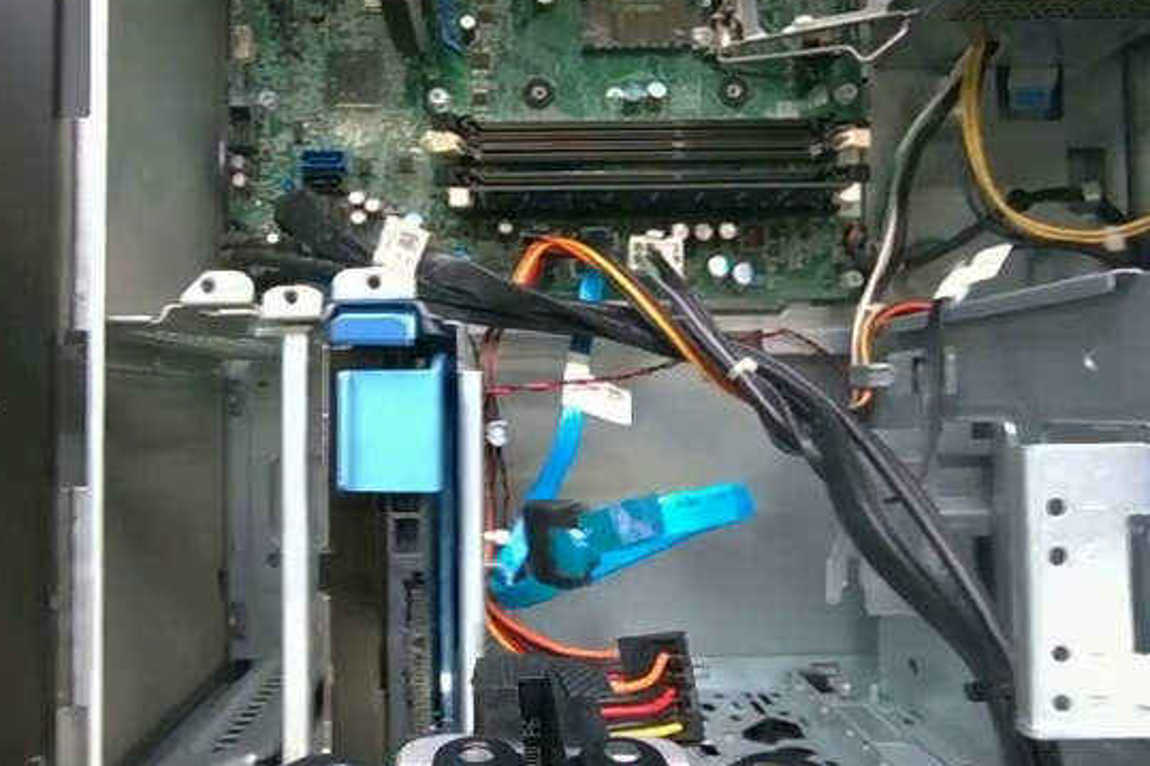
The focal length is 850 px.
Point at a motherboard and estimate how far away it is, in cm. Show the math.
Pixel: (476, 58)
Endpoints: (231, 80), (860, 80)
Span in the image = 860 − 231 = 629 px
Physical span ≈ 24.2 cm
Depth = focal length × physical span ÷ span in the image = 850 × 24.2 ÷ 629 = 32.7 cm
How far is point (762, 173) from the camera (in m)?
0.31
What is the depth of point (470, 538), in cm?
19.2
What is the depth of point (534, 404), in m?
0.33
